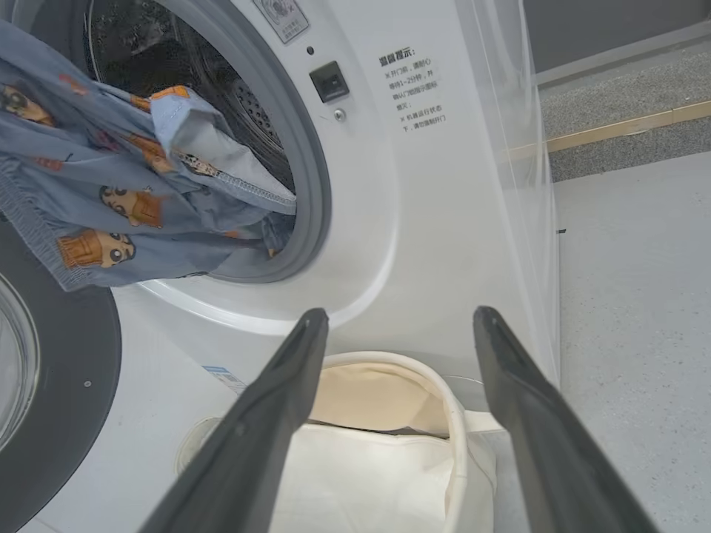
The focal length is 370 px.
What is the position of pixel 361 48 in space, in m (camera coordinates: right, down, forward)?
(0.003, -0.131, 0.219)

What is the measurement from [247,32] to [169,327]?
1.665 ft

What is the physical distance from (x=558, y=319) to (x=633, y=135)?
0.538 metres

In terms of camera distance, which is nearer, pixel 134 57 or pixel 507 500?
pixel 507 500

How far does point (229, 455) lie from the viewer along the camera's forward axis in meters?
0.066

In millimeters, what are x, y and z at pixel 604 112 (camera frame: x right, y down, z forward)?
(582, -364, 789)

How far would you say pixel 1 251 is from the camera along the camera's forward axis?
0.431 metres

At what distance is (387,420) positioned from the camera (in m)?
0.478

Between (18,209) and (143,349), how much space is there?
3.665 ft

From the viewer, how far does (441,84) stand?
0.709ft

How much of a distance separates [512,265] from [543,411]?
0.243m

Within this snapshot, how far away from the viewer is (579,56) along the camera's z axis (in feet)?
2.995

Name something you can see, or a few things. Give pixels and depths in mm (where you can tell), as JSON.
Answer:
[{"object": "door", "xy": [81, 371], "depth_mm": 489}, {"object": "clothes", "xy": [115, 192]}, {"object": "floor", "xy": [706, 295], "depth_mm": 495}]

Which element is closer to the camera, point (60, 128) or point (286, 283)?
point (60, 128)

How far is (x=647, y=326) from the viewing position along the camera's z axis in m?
0.506

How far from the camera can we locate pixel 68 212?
26.9cm

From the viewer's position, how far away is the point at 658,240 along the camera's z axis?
0.609 metres

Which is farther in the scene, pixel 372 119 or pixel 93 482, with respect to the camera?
pixel 93 482
